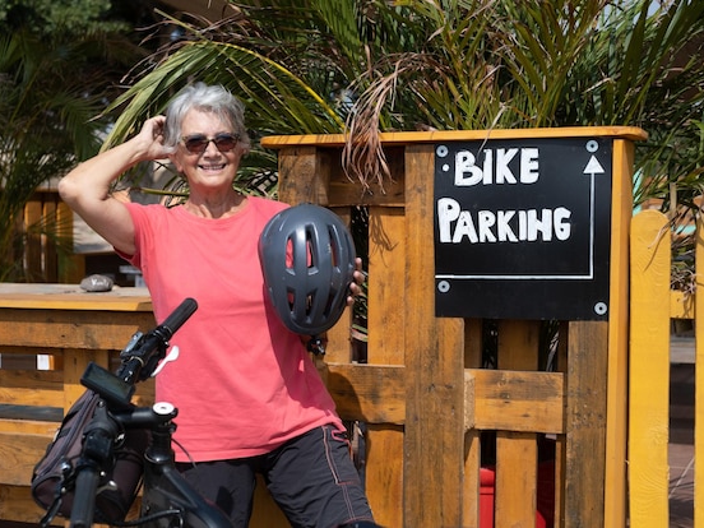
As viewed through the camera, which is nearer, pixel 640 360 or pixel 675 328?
pixel 640 360

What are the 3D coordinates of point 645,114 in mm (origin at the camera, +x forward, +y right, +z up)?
(4536, 1106, 564)

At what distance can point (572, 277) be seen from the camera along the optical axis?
3610 millimetres

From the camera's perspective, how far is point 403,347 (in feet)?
12.7

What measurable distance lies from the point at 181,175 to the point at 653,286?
1.62m

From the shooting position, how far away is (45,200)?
1344 centimetres

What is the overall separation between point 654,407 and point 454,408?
0.61 metres

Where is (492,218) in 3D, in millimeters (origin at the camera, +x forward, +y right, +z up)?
(3673, 430, 138)

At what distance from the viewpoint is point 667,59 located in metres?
4.34

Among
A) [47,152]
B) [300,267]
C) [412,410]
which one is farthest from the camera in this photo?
[47,152]

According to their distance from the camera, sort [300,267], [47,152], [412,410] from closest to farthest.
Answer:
[300,267] → [412,410] → [47,152]

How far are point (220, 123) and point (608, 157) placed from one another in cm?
115

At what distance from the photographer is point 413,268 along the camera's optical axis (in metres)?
3.78

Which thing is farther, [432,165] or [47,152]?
[47,152]

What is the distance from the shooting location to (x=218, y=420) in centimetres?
324

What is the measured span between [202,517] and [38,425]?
1936 mm

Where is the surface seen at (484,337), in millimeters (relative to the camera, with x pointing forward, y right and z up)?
(4441, 487, -271)

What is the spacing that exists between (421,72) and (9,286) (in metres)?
2.23

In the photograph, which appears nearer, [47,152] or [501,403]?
[501,403]

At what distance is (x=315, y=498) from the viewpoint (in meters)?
3.27

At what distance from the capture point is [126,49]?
1091 centimetres

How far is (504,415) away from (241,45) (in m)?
1.68

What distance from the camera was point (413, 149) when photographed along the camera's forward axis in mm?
3779
